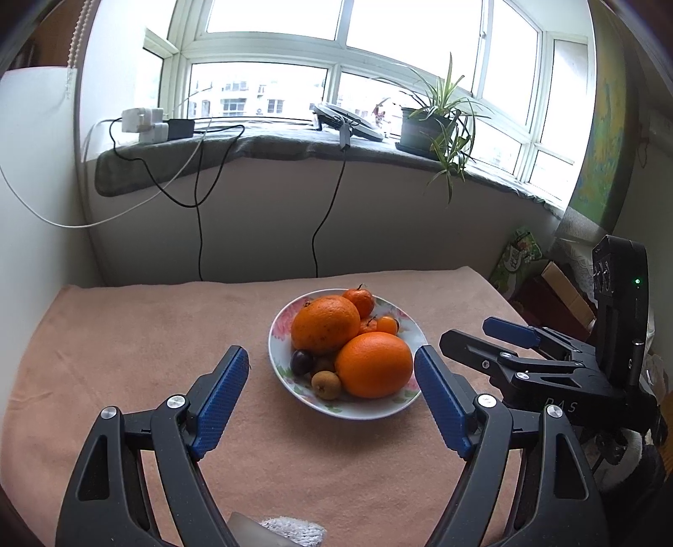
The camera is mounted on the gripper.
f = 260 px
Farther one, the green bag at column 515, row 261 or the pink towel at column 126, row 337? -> green bag
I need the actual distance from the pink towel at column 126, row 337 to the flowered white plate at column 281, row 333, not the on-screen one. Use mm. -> 204
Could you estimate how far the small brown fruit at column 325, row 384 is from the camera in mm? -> 213
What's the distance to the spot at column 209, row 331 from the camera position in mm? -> 284
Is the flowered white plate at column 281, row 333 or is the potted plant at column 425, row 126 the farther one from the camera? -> potted plant
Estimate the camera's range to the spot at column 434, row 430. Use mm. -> 217
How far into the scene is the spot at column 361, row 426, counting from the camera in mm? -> 218
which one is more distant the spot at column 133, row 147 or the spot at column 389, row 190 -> spot at column 389, row 190
